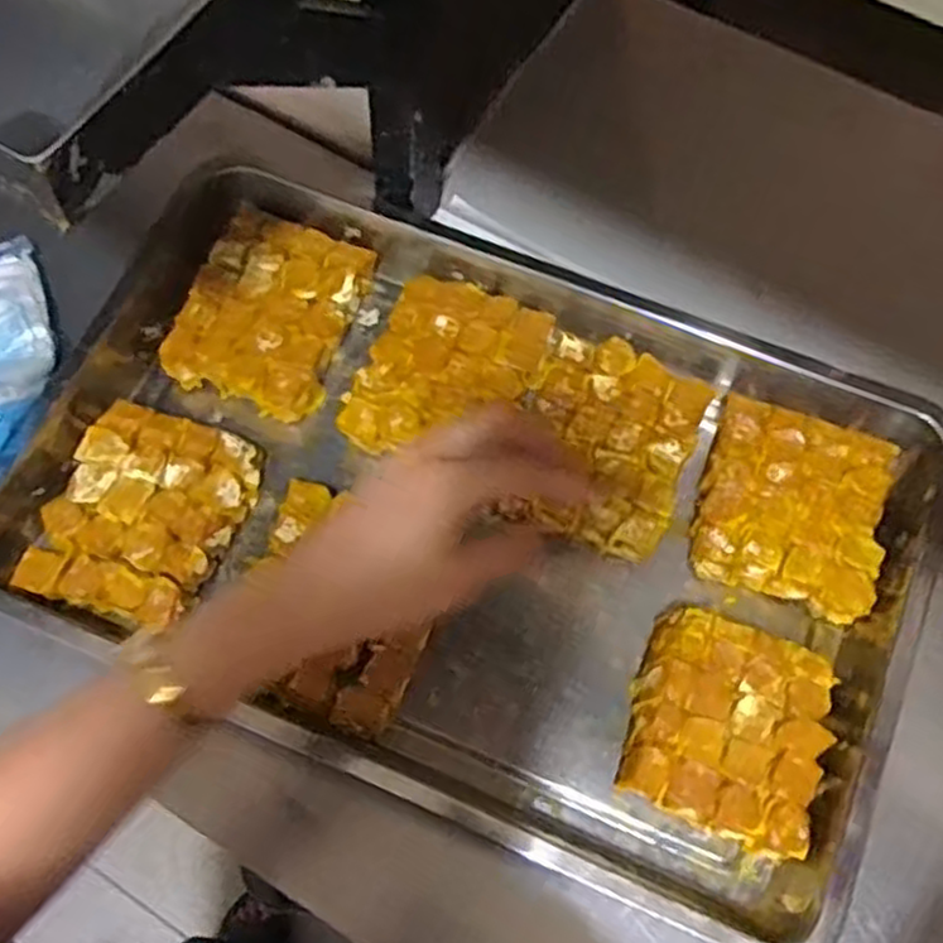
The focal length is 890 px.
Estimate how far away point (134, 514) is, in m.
0.591
